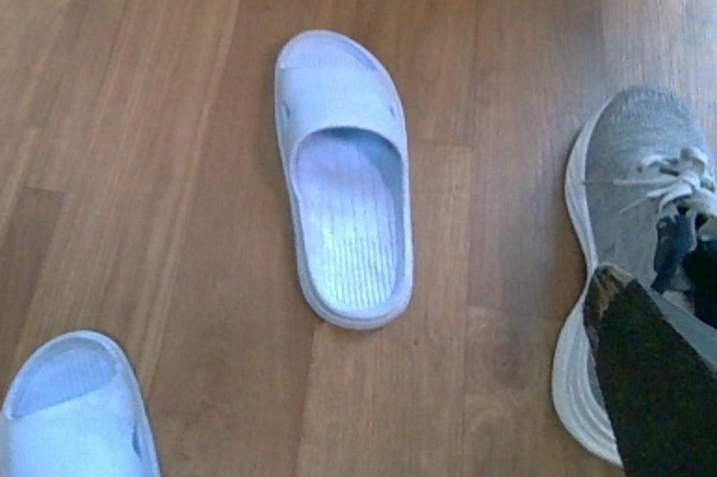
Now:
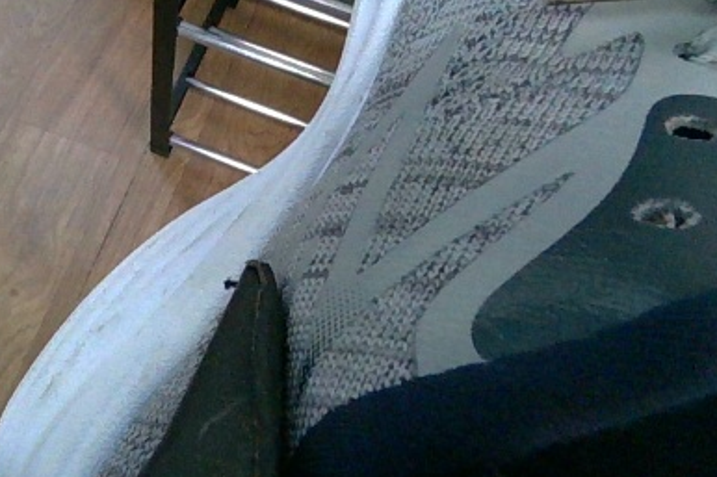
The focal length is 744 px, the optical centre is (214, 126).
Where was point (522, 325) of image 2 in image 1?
on the gripper
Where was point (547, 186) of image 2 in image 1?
moved
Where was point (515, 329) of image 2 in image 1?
on the gripper
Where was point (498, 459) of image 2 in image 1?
on the gripper
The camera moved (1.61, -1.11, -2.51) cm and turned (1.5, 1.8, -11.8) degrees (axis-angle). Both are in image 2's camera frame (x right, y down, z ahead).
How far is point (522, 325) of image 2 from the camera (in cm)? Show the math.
In image 1: it moves with the camera, so can't triangulate
Depth by eye ≈ 6.7 cm
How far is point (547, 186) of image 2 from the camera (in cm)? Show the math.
In image 1: it moved, so can't triangulate
Depth by eye ≈ 7.6 cm
